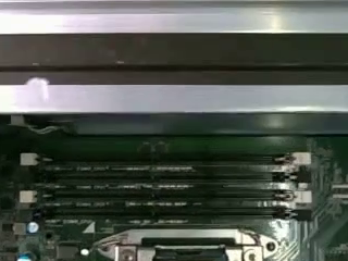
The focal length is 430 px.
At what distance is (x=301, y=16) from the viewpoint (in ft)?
0.970

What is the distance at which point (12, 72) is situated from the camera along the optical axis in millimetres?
97

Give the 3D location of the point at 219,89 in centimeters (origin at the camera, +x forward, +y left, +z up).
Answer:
(10.2, -1.0, 0.9)

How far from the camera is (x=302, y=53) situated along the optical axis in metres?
0.104

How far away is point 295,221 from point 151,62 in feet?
0.606

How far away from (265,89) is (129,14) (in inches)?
7.65

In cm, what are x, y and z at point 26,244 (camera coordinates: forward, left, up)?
(23.4, 8.4, -6.5)

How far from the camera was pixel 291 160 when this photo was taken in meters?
0.245

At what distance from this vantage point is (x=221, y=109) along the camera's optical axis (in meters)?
0.102

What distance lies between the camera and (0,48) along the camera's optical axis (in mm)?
96

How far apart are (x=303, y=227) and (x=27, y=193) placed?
0.157 meters

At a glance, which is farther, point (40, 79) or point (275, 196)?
point (275, 196)

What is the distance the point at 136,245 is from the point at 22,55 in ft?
0.533

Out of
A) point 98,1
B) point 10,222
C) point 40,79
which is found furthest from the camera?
point 98,1

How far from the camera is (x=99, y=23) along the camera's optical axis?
27.7cm

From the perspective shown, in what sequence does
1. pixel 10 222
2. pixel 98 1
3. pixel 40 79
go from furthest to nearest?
pixel 98 1 → pixel 10 222 → pixel 40 79

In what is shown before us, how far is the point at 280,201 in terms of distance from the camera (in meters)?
0.251

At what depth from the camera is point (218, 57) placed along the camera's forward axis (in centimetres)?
10.2

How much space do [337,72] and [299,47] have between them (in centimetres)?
1.1

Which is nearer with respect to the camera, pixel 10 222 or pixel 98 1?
pixel 10 222

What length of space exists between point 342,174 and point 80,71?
205mm

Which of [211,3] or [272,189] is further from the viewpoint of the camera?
[211,3]

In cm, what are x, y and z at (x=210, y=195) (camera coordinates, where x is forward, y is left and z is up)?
(24.9, -2.0, -3.7)
